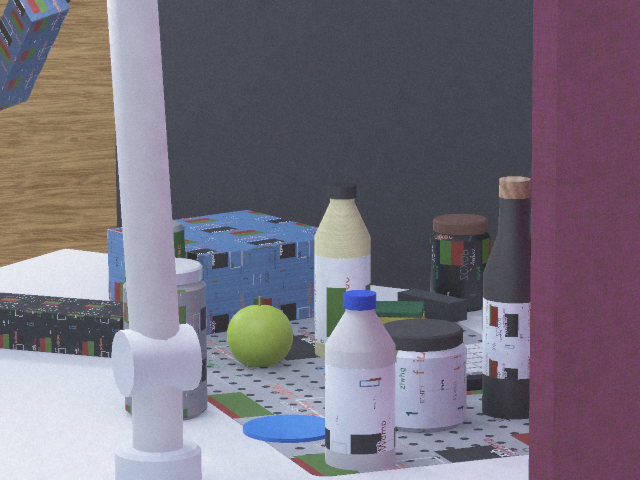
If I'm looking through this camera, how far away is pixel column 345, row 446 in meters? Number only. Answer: 2.64
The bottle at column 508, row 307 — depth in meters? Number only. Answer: 2.80
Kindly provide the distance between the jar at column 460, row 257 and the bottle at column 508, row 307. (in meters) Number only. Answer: 0.47
